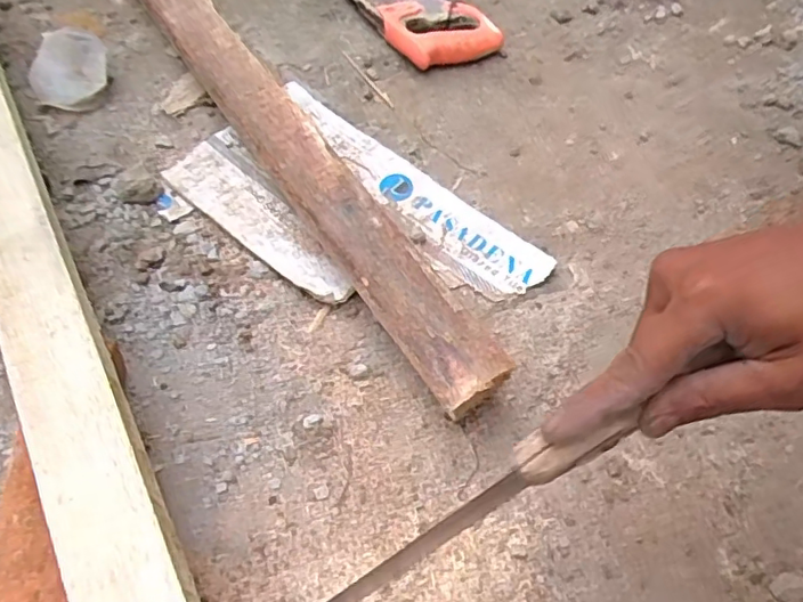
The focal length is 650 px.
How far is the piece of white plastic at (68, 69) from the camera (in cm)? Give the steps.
Edges: (68, 27), (68, 110)
True size: about 9.0 cm
Size in pixels = 110 - 27 = 83 px
Distance = focal length * true size / size in pixels = 650 * 9.0 / 83 = 70.5 cm
